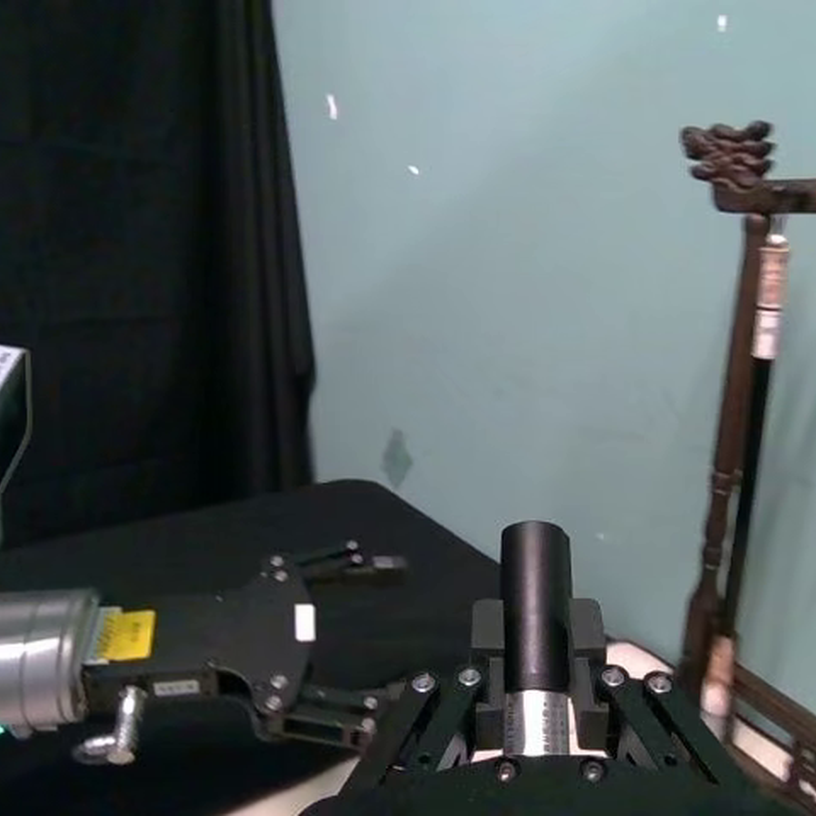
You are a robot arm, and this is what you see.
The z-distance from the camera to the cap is 16 centimetres.
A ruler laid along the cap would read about 4 centimetres.
